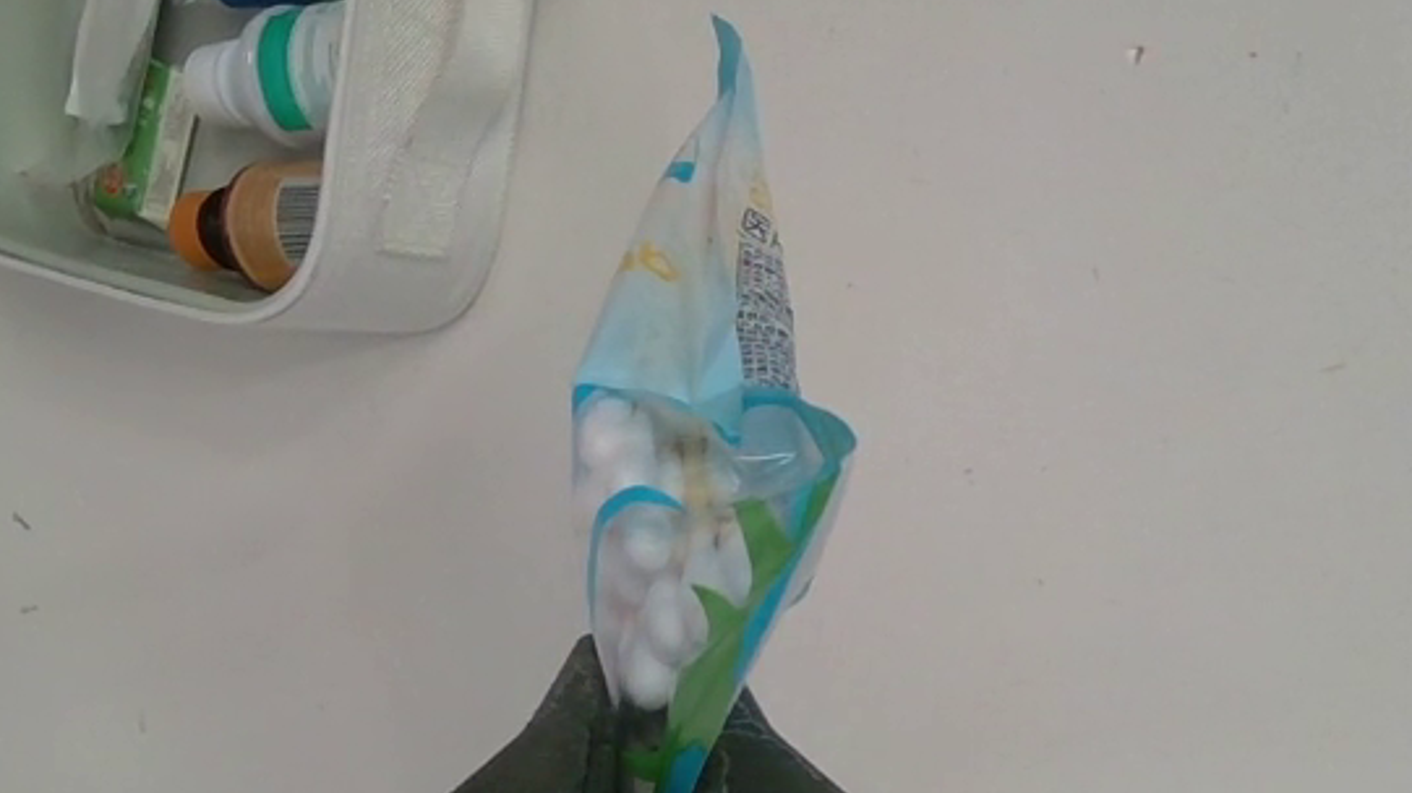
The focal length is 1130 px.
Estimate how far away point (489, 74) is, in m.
0.35
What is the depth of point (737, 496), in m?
0.12
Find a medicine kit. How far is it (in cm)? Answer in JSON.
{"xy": [110, 58], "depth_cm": 42.5}
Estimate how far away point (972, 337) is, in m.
0.32
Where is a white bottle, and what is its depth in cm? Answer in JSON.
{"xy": [257, 76], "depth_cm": 36.9}
